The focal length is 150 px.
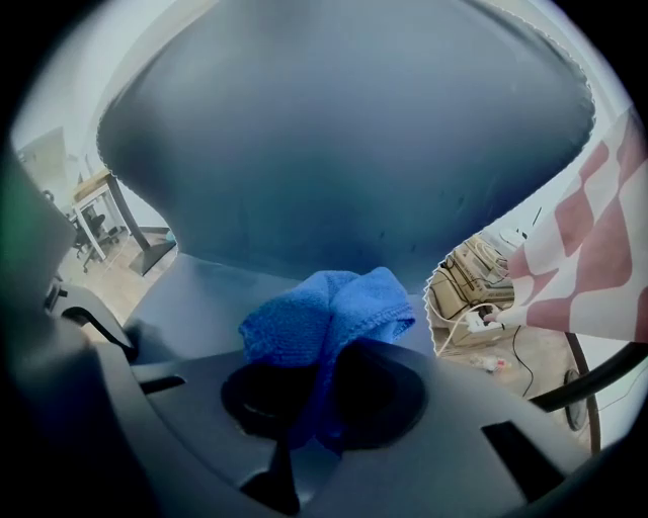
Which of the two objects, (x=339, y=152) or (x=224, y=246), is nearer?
(x=339, y=152)

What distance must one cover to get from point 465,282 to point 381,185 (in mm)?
747

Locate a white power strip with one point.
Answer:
[476,322]

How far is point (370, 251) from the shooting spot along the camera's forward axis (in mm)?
132

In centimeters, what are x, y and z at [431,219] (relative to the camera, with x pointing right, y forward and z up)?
(8.0, 10.1, 3.0)

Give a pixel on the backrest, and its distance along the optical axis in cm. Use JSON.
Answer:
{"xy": [344, 133], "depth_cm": 8.0}

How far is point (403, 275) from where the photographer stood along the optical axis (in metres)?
0.141

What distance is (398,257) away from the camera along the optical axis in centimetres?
13.0

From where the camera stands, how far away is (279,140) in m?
0.088

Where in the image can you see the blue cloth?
[325, 310]

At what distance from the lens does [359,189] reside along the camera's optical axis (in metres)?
0.102

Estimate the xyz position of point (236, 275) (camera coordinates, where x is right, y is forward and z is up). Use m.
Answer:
(-0.114, 0.175, -0.021)

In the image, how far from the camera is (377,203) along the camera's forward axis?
105 mm

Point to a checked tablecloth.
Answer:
(596, 264)

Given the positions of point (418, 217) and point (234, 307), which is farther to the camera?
point (234, 307)

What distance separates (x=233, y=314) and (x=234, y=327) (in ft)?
0.050

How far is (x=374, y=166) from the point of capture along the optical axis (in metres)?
0.089

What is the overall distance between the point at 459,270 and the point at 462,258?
6.4 centimetres

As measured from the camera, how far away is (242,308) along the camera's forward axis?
5.67 inches

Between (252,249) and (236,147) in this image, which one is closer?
(236,147)

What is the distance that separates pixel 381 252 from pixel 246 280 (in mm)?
153
